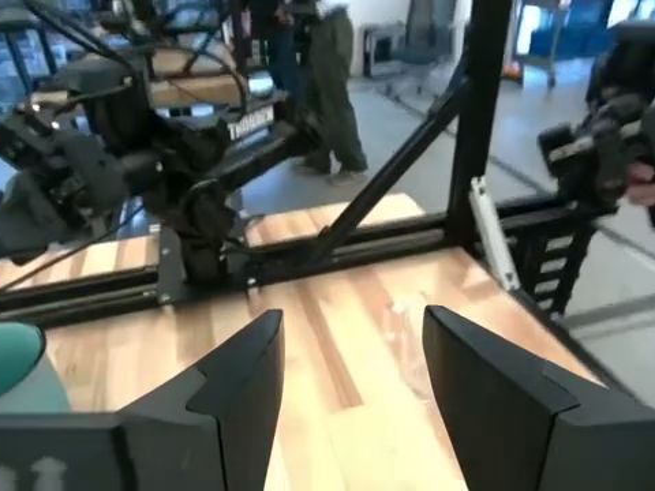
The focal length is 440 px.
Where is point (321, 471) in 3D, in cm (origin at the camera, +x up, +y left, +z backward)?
(-19.0, 0.6, -36.8)

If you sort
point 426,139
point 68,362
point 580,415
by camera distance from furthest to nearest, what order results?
point 426,139 → point 68,362 → point 580,415

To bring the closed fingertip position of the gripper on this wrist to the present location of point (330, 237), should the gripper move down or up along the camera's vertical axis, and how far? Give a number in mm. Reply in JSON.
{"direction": "up", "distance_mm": 30}

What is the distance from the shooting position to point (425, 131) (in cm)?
54.6

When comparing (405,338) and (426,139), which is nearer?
(405,338)

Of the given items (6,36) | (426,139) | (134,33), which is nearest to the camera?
(426,139)

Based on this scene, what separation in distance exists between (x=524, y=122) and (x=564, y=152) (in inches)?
139.40

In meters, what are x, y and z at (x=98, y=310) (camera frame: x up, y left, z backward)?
(-0.080, 0.283, -0.533)

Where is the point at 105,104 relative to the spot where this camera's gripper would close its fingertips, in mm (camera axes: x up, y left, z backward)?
(148, 207, -282)

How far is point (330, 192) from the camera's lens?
2648 millimetres

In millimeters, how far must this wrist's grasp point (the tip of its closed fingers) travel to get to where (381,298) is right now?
456

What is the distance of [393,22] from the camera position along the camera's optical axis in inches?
167.68

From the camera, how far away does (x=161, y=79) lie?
1631 mm

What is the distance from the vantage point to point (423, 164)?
2.973 meters

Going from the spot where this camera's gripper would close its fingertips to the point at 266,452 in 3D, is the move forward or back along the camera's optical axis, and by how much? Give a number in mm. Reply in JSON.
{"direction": "back", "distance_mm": 25}

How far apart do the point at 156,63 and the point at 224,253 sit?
157.8 cm

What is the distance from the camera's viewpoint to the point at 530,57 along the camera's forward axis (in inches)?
185.40

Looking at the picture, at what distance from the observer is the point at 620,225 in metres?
2.375

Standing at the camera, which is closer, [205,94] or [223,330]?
[223,330]

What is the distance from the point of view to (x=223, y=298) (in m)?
0.565

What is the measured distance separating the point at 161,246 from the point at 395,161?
1.134 ft

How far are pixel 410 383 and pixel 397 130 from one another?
3.372 meters

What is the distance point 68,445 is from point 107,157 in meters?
0.344

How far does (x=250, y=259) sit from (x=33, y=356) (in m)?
0.278

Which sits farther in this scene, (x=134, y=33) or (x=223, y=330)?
(x=134, y=33)

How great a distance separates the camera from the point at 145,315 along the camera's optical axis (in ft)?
1.771

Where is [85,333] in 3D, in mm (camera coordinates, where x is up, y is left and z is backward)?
(-106, 291, -516)
